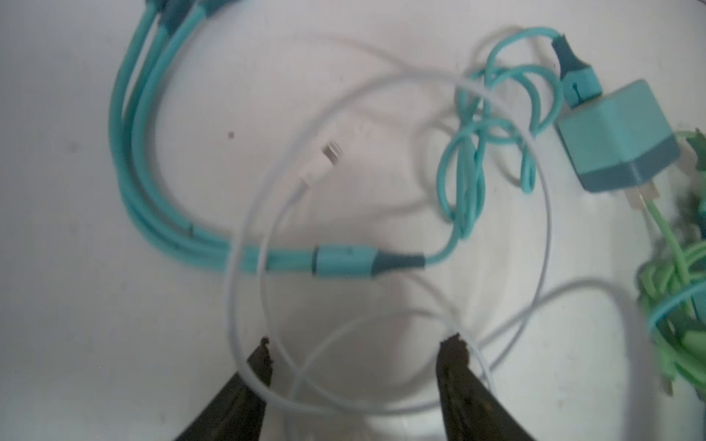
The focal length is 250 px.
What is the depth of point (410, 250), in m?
0.12
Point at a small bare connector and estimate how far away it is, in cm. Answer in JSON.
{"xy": [331, 151], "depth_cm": 11.5}
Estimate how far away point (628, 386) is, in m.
0.14
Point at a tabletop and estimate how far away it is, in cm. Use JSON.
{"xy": [76, 305], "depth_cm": 8.7}
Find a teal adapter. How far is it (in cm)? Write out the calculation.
Position in the image: (619, 137)
Edge pixels: (600, 97), (639, 185)
Size in pixels = √((639 − 600)² + (185 − 97)²) = 96 px
Physical size ≈ 4.7 cm
Distance from the camera = focal length × physical size / size in pixels = 250 × 4.7 / 96 = 12.2 cm
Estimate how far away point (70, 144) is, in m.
0.09
